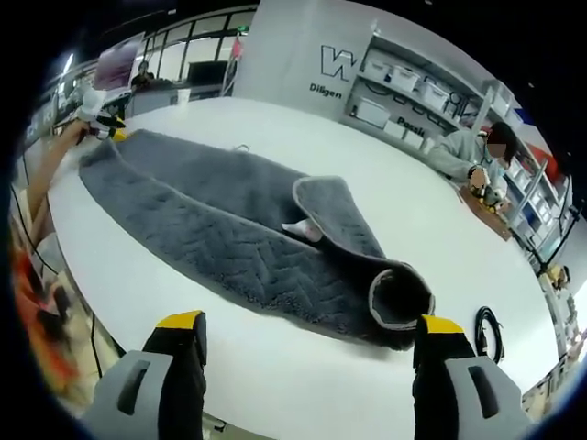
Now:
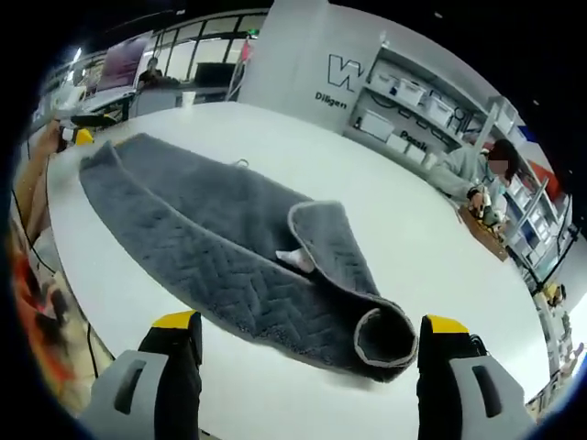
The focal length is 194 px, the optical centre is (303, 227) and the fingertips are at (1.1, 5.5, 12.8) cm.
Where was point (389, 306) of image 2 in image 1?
[401, 266]
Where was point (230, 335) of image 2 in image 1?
[238, 307]
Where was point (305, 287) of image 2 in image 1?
[314, 256]
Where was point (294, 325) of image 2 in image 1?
[305, 292]
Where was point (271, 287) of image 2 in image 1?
[280, 256]
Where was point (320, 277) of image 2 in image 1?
[328, 244]
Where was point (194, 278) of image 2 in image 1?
[200, 251]
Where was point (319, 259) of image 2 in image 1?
[326, 227]
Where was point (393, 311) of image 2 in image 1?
[405, 270]
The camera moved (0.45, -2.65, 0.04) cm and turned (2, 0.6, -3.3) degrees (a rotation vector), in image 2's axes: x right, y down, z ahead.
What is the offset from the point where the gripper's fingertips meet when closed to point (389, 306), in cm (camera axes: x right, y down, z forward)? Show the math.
Same point in image 1: (401, 266)
Lens distortion: too large to triangulate
Depth ≈ 14.6 cm
Right of the camera ≈ 7.4 cm
Down from the camera ≈ 6.9 cm
From the fingertips = (right, down, depth) - fingertips = (7.4, 6.9, 14.6) - (1.1, 5.5, 12.8) = (6.3, 1.4, 1.8) cm
Between the fingers? no
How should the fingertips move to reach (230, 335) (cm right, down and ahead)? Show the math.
Same point in image 1: (238, 307)
Lens distortion: too large to triangulate
Depth ≈ 14.6 cm
Right of the camera ≈ -6.5 cm
Down from the camera ≈ 9.7 cm
From the fingertips = (right, down, depth) - fingertips = (-6.5, 9.7, 14.6) - (1.1, 5.5, 12.8) = (-7.6, 4.2, 1.8) cm
Between the fingers? no
